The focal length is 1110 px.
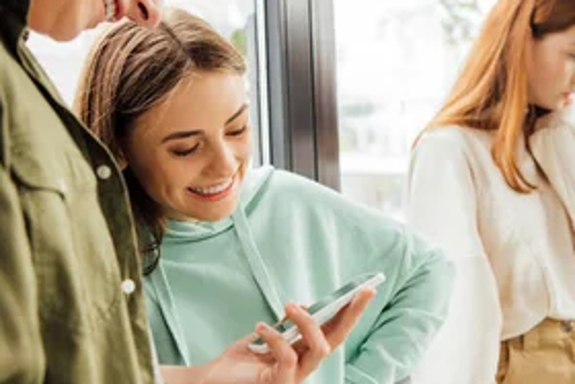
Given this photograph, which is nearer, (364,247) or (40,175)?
(40,175)

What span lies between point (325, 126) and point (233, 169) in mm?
821

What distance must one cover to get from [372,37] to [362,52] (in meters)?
0.05

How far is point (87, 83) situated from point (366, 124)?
1.05 meters

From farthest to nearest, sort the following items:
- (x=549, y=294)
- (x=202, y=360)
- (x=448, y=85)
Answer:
(x=448, y=85) > (x=549, y=294) > (x=202, y=360)

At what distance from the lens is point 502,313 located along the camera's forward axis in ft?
6.26

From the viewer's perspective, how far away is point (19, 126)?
73 cm

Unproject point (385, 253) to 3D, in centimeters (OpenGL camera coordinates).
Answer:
(12, -8, -142)

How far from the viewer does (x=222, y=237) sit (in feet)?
4.31

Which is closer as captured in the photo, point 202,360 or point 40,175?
point 40,175

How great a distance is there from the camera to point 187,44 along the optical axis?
48.3 inches

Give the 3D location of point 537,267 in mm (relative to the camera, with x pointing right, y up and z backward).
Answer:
(435, -132, -1905)

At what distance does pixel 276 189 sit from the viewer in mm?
1395

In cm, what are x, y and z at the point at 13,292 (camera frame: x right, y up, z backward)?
(-16, -6, -67)

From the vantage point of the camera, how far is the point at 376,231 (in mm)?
1419

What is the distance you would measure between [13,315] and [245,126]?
0.65 metres

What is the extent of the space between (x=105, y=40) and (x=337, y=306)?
403mm

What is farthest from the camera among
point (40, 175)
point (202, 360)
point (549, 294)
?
point (549, 294)

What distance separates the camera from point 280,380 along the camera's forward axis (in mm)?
1069

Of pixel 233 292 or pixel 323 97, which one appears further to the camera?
pixel 323 97

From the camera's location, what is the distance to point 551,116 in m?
2.03

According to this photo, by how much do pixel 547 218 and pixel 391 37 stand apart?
1.88 ft

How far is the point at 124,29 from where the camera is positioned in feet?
4.11
